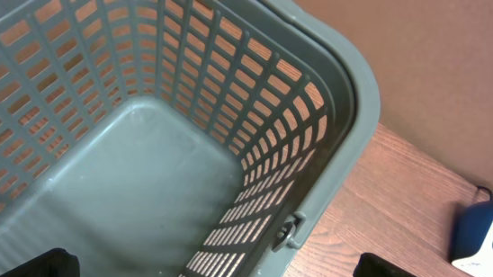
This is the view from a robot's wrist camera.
Operator: Lining up with the basket at (347, 81) — what's the left/right and up/down move for the gripper in m?
Robot: Move 0.107 m right and 0.029 m up to align with the basket at (347, 81).
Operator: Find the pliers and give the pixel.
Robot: I can't find the pliers in this picture.
